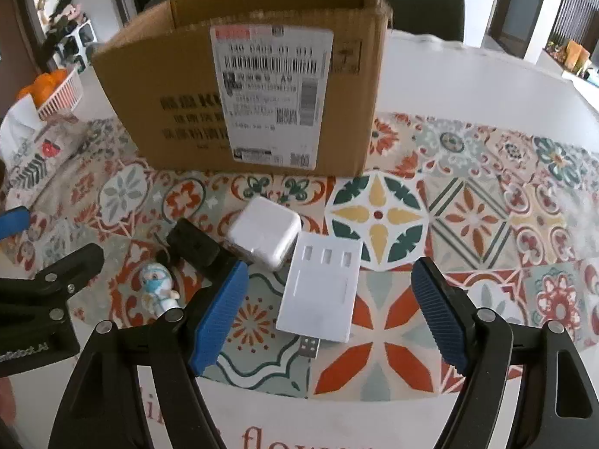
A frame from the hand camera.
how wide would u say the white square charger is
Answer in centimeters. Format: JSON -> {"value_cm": 4.8}
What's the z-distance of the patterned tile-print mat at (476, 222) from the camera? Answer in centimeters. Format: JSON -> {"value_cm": 22.2}
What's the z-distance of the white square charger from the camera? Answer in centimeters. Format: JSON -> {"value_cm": 18.4}
